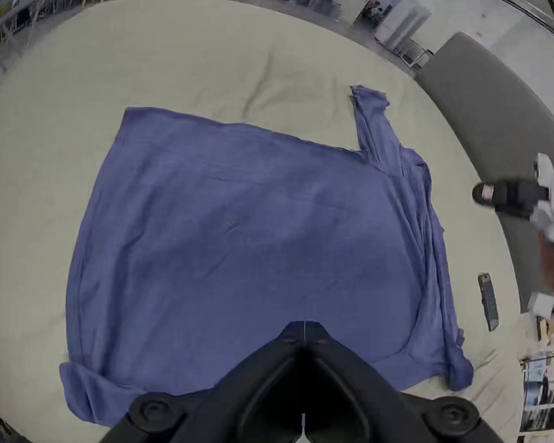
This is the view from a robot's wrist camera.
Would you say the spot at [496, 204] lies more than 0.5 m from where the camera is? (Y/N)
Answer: N
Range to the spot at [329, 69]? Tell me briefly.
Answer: 0.496 m from the camera.
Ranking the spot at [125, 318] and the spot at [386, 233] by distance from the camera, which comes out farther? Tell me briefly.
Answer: The more distant is the spot at [386, 233].
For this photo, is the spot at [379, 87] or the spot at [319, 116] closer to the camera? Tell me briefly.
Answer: the spot at [319, 116]
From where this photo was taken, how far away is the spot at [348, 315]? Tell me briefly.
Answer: Looks like 0.222 m.
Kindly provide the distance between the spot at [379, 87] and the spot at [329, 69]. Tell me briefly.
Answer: Straight line: 0.224 m.
